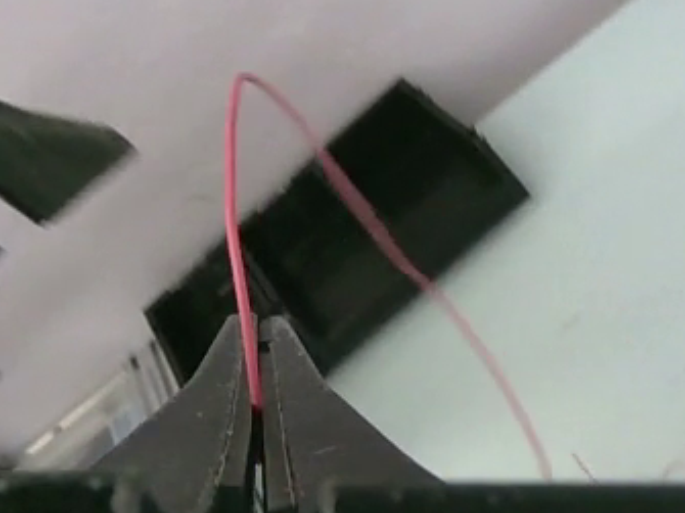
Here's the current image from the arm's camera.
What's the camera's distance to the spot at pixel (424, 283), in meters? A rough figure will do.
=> ~0.75 meters
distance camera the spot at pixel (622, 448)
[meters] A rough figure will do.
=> ~0.62 meters
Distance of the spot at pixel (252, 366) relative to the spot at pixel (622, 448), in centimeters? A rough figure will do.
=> ~57 centimeters
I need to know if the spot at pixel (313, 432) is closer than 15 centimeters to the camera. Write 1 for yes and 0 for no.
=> 1
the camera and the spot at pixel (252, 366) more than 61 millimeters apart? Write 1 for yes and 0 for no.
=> 1
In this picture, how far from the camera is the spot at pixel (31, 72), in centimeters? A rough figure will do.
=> ~65 centimeters
